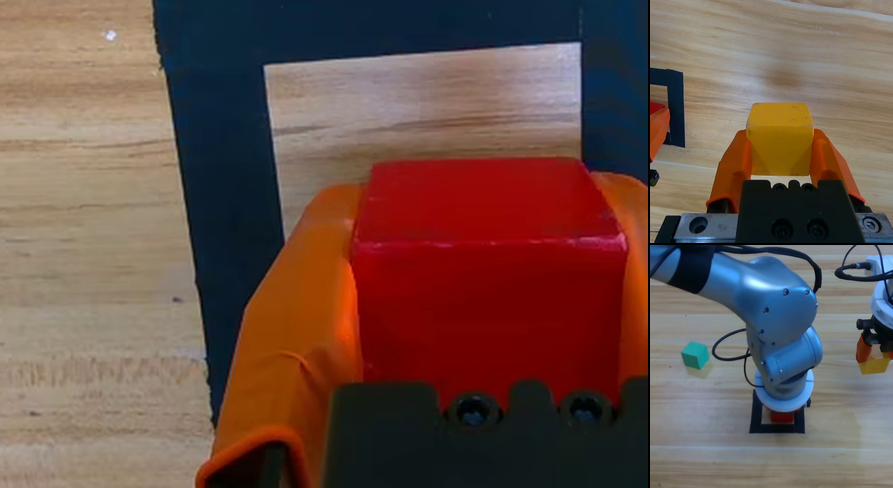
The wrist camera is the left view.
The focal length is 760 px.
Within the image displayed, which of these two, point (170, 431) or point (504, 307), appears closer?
point (504, 307)

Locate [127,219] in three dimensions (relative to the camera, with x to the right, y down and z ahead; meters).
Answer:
(-0.041, -0.006, 0.165)

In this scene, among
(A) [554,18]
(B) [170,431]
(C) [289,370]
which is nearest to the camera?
(C) [289,370]

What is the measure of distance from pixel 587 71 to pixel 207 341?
0.324ft

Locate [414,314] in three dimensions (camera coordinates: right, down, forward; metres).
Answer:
(0.014, 0.010, 0.114)

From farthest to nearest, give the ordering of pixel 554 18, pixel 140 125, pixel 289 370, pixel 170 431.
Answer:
pixel 170 431 > pixel 140 125 > pixel 554 18 > pixel 289 370

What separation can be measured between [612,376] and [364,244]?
4.3 cm

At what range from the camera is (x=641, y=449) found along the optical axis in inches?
2.65

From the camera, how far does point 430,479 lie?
2.62 inches

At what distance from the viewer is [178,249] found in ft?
0.543

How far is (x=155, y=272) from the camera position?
168 millimetres

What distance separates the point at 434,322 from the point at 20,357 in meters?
0.107

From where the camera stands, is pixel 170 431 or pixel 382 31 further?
pixel 170 431

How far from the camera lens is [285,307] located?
4.18 inches

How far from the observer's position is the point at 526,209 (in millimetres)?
116

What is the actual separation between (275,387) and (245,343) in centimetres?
1.0

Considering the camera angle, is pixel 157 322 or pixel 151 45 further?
pixel 157 322

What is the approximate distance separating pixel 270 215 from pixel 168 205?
2.1 centimetres

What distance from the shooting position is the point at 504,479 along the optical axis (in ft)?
0.215

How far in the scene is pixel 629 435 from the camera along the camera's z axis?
0.069m

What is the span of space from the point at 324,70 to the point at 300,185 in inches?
0.95

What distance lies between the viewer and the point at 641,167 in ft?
0.471

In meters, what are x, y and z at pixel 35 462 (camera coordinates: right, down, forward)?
(-0.065, 0.049, 0.189)
